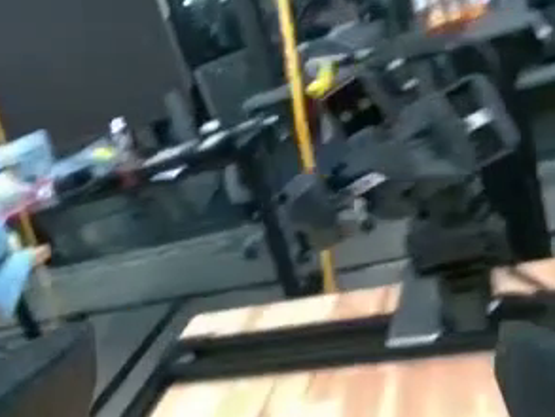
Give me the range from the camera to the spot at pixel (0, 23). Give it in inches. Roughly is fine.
94
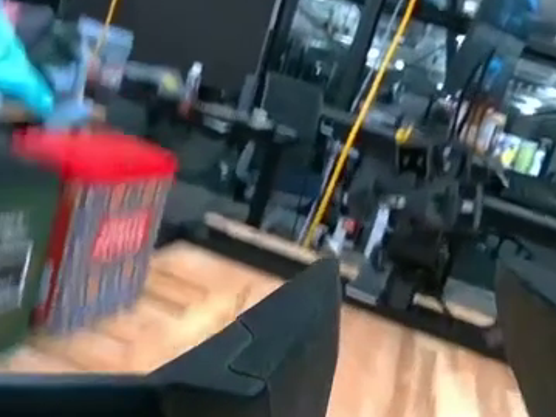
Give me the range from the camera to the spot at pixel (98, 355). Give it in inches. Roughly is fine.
9
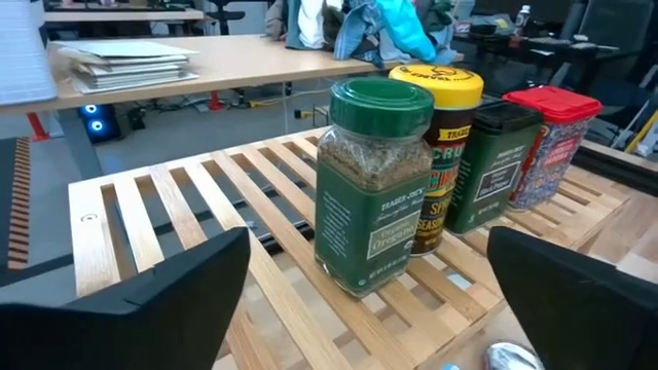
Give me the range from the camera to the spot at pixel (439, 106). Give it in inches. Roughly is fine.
6
